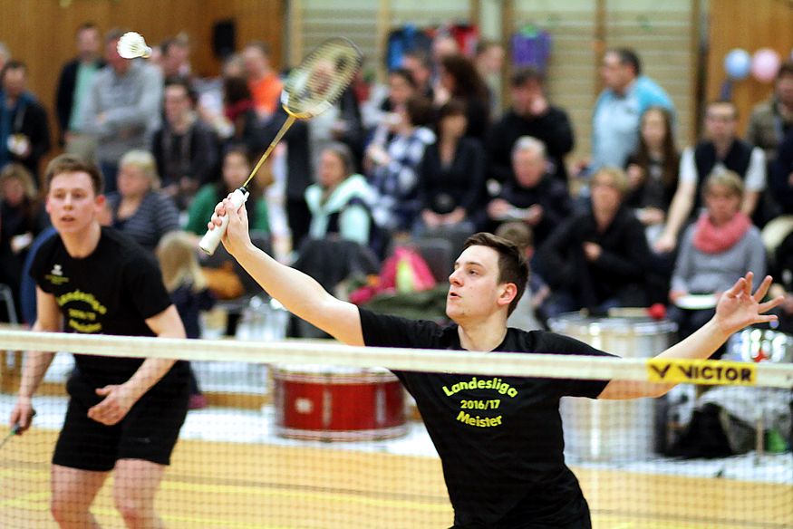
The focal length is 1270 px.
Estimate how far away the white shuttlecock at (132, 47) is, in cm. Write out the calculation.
Edge pixels: (116, 48), (151, 48)
Real span ≈ 16.2 cm
Apparent span = 151 - 116 = 35 px
Depth = focal length * real span / apparent span = 1270 * 16.2 / 35 = 587.8 cm
